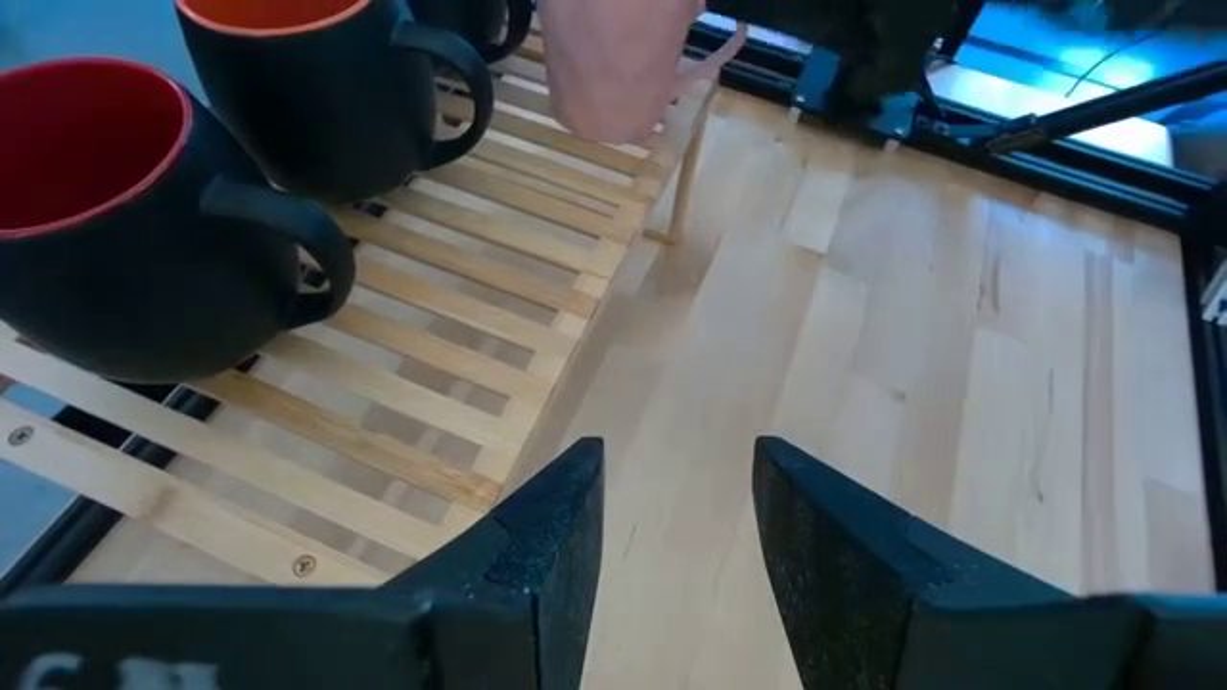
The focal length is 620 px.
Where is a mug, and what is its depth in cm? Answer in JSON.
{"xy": [150, 232], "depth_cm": 19.6}
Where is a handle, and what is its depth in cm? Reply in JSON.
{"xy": [288, 213], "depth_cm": 22.0}
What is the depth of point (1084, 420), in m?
0.506
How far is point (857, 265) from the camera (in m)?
0.575
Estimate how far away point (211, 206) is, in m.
0.207
